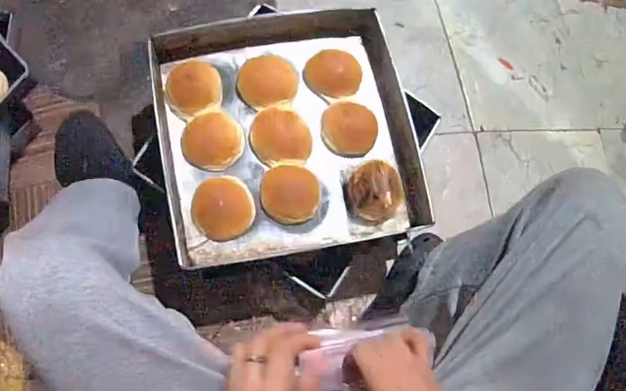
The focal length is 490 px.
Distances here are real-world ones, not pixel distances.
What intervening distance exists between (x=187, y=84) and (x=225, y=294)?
0.376 metres

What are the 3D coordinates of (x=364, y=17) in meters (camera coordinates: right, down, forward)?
(0.101, -0.328, 0.848)

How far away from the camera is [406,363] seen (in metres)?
0.435

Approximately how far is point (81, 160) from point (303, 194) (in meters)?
0.448

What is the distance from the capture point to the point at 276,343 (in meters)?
0.393

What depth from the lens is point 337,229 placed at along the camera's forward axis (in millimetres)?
807

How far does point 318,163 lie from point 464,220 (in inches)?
14.00

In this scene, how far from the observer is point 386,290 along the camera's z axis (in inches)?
35.62

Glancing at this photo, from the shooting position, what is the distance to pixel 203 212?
0.768 meters

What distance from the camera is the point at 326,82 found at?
2.752 ft

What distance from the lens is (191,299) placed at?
82.6cm

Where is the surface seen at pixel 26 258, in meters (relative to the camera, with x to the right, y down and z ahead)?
(-0.252, 0.049, 0.371)

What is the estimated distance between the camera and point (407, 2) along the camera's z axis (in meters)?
1.066

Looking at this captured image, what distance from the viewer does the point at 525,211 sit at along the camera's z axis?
56.9 cm

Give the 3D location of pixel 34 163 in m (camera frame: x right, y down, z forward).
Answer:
(-0.538, -0.081, 0.836)

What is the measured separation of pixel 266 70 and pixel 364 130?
200 millimetres
